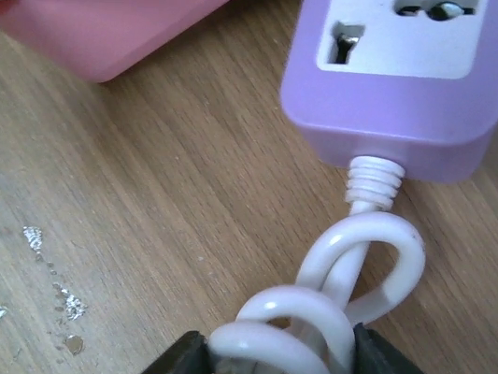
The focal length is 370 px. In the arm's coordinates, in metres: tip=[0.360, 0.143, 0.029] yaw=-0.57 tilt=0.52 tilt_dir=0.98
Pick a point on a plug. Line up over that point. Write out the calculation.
Plug: at (400, 80)
Going straight down, the gripper lands at: (281, 350)
Offset right in the image: about 0.025 m
Offset up in the image: about 0.061 m
Image right, in the arm's axes = (cos(yaw), sin(yaw)) = (cos(-0.57), sin(-0.57)) = (0.842, -0.540)
Image up, in the arm's axes = (-sin(yaw), cos(yaw)) = (0.540, 0.842)
Move = offset right * image right + offset up * image up = 0.025 * (0.842, -0.540) + 0.061 * (0.540, 0.842) = (0.054, 0.038) m
New position = tip + move = (0.360, 0.143) + (0.054, 0.038) = (0.414, 0.181) m
Length of the move = sqrt(0.054^2 + 0.038^2) = 0.066 m
Lined up to begin with (within 0.02 m)? 0.066 >= 0.02, so no
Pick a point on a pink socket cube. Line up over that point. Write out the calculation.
Pink socket cube: at (96, 38)
Going straight down, the gripper lands at: (281, 350)
Offset right in the image: about -0.050 m
Offset up in the image: about 0.083 m
Image right, in the arm's axes = (cos(yaw), sin(yaw)) = (cos(-0.57), sin(-0.57)) = (0.842, -0.540)
Image up, in the arm's axes = (-sin(yaw), cos(yaw)) = (0.540, 0.842)
Move = offset right * image right + offset up * image up = -0.050 * (0.842, -0.540) + 0.083 * (0.540, 0.842) = (0.003, 0.097) m
New position = tip + move = (0.360, 0.143) + (0.003, 0.097) = (0.363, 0.240) m
Length of the move = sqrt(0.003^2 + 0.097^2) = 0.097 m
Lined up to begin with (within 0.02 m)? 0.097 >= 0.02, so no
